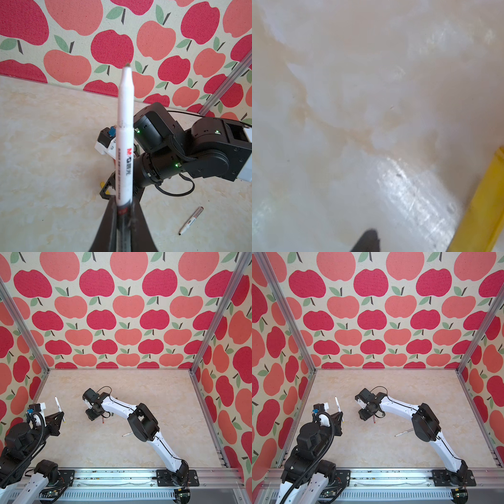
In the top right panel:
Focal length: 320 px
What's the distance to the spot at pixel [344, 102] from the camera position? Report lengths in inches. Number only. 5.6
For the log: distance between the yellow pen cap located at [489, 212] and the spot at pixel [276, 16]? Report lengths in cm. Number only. 11.6
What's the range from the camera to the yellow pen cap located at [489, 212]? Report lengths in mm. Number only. 116
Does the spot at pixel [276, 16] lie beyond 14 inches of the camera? no
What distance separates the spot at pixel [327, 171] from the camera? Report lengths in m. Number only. 0.151
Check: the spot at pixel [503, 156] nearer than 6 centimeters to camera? no
